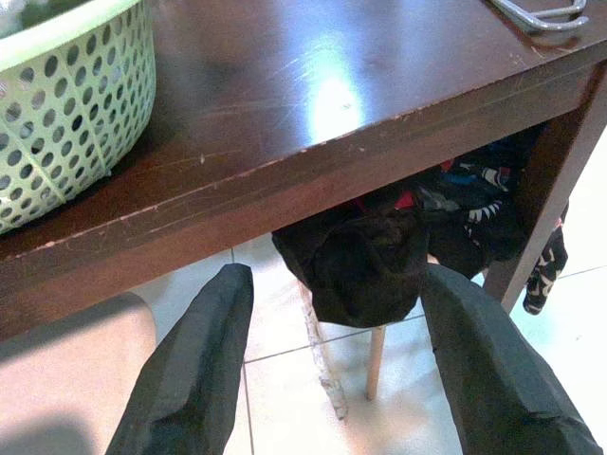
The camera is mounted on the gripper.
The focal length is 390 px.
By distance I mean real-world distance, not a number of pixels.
| distance from the spot at (585, 337) to the spot at (575, 357) | 5.6 cm |
| farther item, the spot at (568, 48) vs the spot at (132, 56) | the spot at (568, 48) |
| the spot at (316, 275) distance to camera | 58.2 cm |
| the spot at (575, 357) vs the spot at (79, 193) depth delta | 57.3 cm |
| camera proximity the spot at (399, 217) vs the spot at (585, 337) | the spot at (399, 217) |
